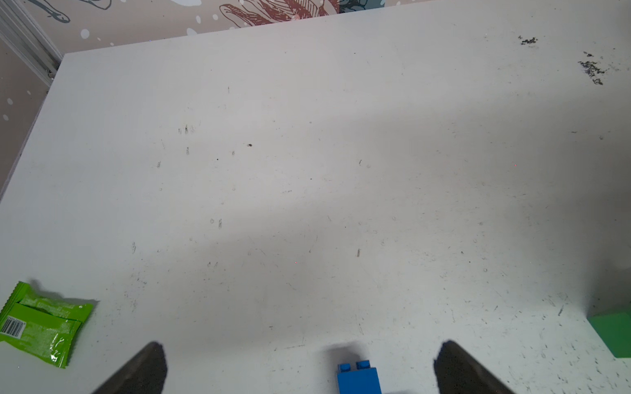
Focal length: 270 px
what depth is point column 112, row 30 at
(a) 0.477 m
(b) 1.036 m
a
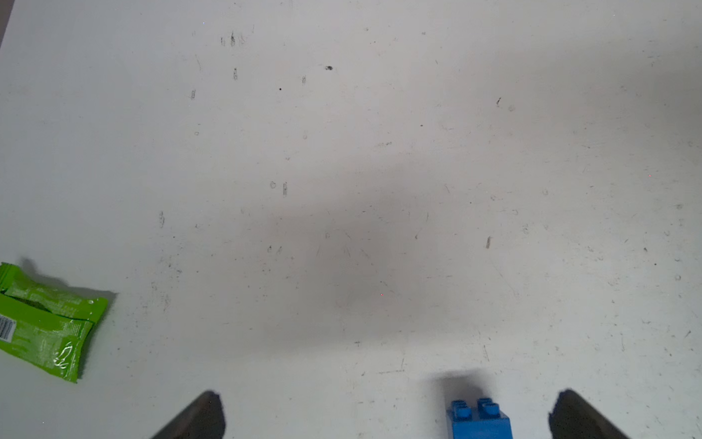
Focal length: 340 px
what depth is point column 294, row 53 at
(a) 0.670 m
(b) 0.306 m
b
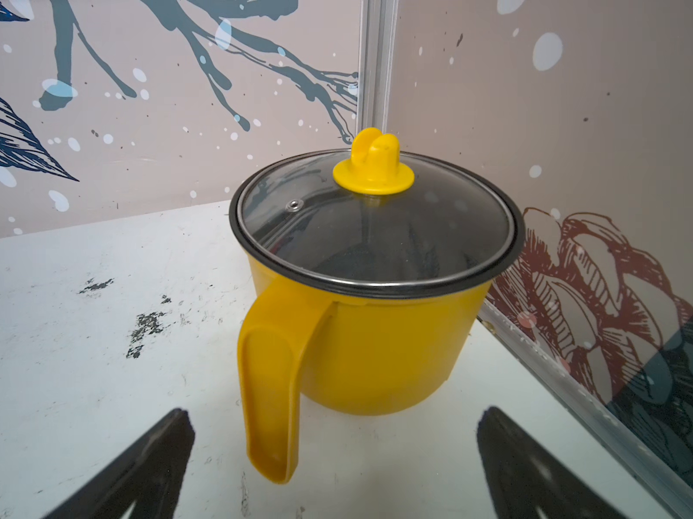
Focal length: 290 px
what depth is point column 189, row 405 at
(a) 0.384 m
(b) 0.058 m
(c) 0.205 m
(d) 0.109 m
c
